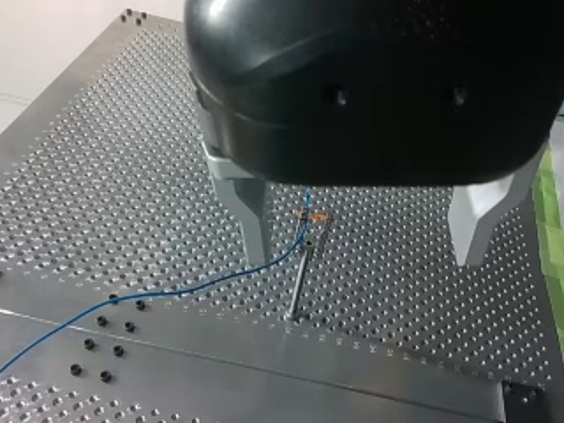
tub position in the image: No tub visible
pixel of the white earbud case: Not in frame
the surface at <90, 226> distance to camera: 0.686 m
